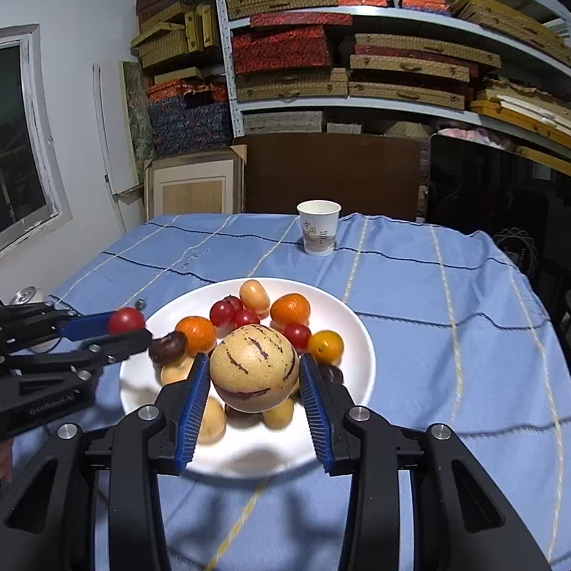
Operator: How broad is the striped melon (centimeters)? Answer in JSON.
Robot: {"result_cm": 3.9}
Operator: The striped melon is how far from the camera (centimeters)? Answer in JSON.
Robot: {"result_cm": 10.9}
